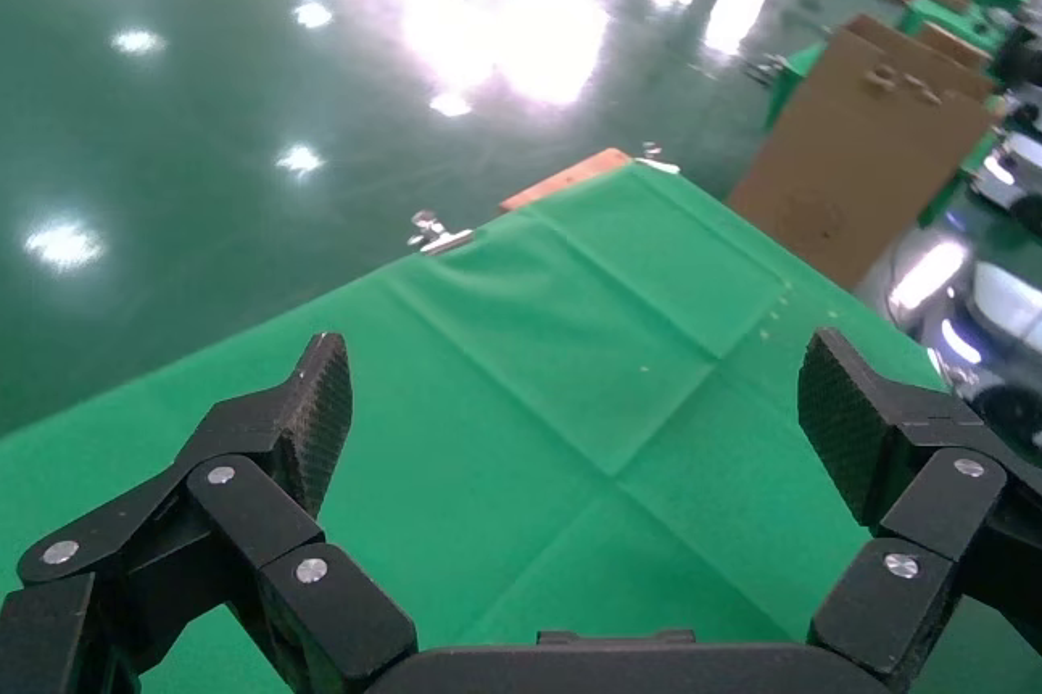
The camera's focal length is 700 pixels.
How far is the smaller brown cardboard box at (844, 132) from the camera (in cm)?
186.7
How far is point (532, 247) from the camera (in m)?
0.92
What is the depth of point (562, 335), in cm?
83.3
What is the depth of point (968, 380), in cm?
257.7
